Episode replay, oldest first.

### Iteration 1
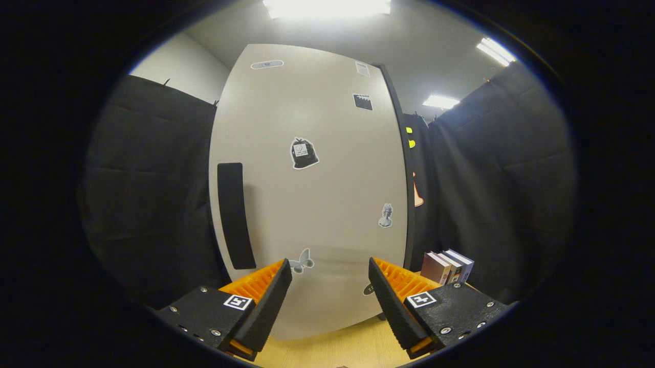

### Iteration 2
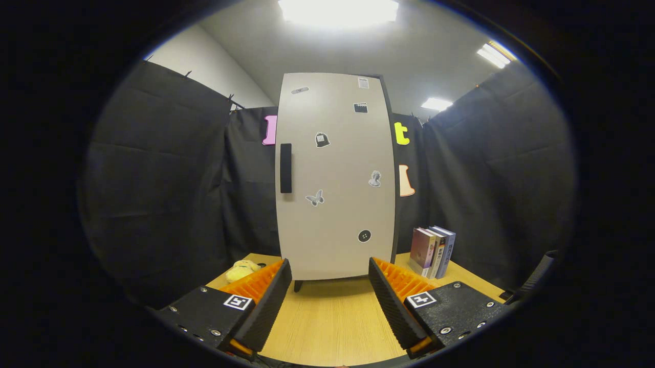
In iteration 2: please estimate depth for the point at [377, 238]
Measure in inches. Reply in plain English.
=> The distance between the lens and the point at [377, 238] is 15.8 inches.
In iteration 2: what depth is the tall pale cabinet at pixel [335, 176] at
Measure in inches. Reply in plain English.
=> The camera sees the tall pale cabinet at pixel [335, 176] at a depth of 15.2 inches.
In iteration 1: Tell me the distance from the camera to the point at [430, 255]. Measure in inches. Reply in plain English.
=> The point at [430, 255] has a depth from the camera of 20.5 inches.
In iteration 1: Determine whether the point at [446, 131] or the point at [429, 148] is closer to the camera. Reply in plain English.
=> Comparing the point at [446, 131] and the point at [429, 148], the smaller distance from the camera belongs to the point at [446, 131].
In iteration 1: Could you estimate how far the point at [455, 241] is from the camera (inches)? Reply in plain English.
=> The depth of the point at [455, 241] is 34.4 inches.
